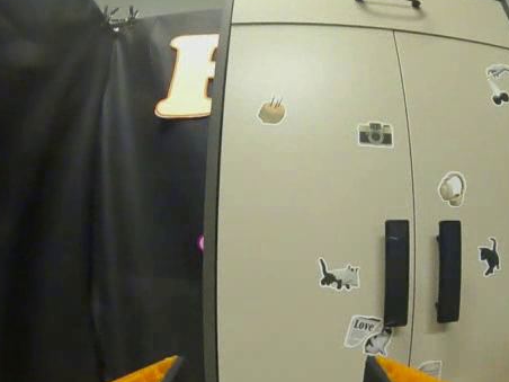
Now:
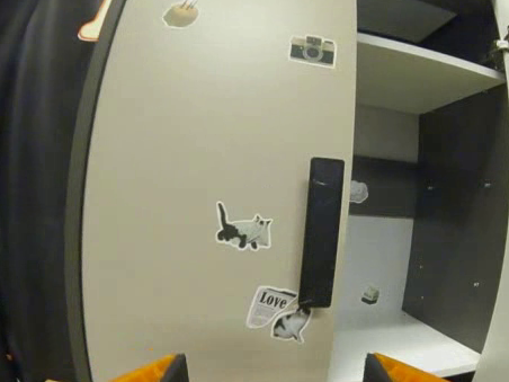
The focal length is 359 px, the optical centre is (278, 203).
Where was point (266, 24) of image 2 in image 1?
[337, 115]
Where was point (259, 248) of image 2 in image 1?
[351, 288]
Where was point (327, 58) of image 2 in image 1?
[387, 139]
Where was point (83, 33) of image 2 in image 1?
[160, 110]
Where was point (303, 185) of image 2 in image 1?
[380, 240]
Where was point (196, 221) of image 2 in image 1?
[304, 272]
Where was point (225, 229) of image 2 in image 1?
[326, 276]
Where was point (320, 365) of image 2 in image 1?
hidden
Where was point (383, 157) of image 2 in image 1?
hidden
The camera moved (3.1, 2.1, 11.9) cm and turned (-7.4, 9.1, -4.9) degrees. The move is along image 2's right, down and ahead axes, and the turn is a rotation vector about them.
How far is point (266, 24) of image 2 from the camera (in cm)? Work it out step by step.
In image 1: (337, 115)
Lens distortion: too large to triangulate
Depth by eye ≈ 32.2 cm
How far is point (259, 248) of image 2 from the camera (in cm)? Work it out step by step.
In image 1: (351, 288)
Lens distortion: too large to triangulate
Depth by eye ≈ 32.6 cm
